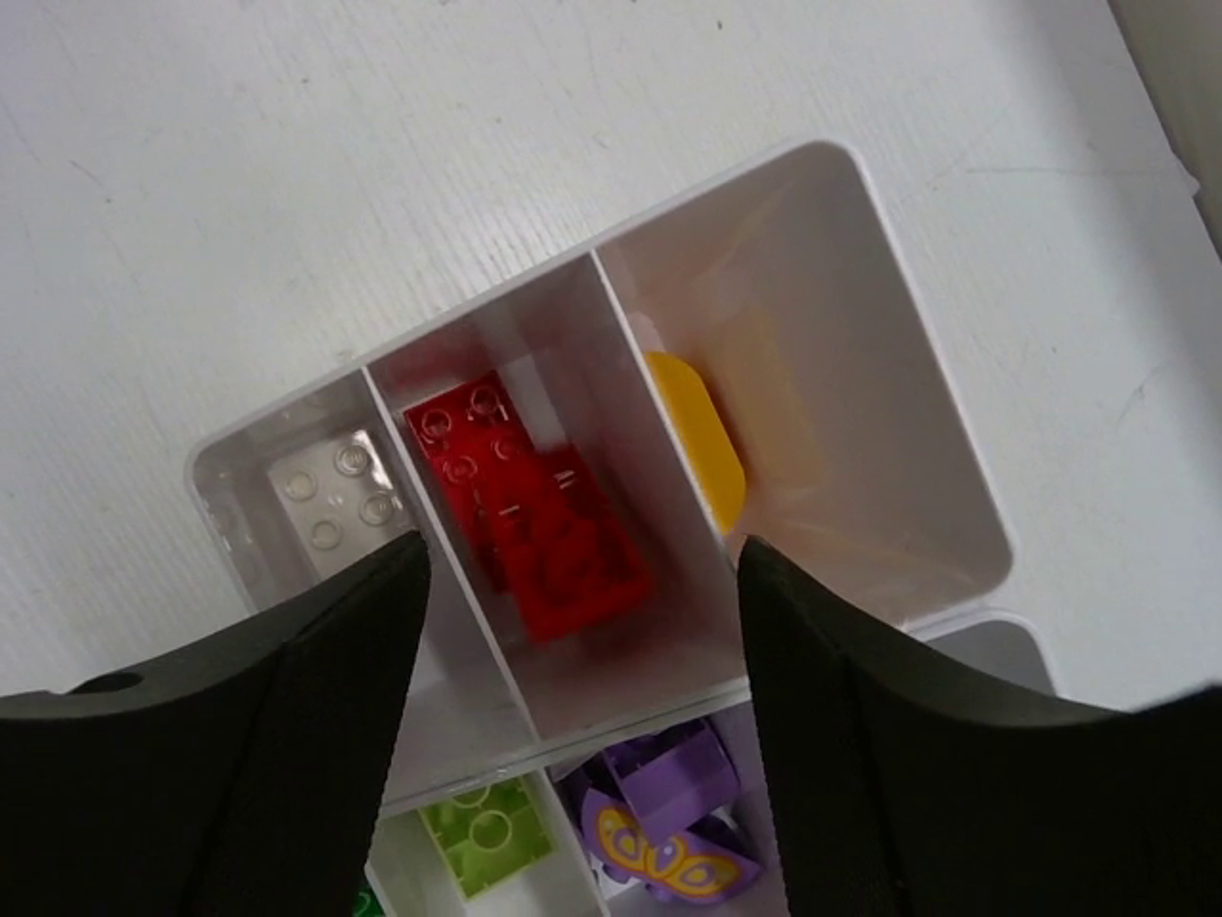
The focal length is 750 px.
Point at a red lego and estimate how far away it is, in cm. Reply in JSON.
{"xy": [543, 528], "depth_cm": 21.1}
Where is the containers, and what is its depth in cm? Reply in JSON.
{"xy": [869, 362], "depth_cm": 15.4}
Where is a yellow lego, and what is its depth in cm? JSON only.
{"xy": [697, 430], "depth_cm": 23.2}
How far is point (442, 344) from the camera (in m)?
0.17
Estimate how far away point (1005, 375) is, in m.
0.30
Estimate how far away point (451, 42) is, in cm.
25.3
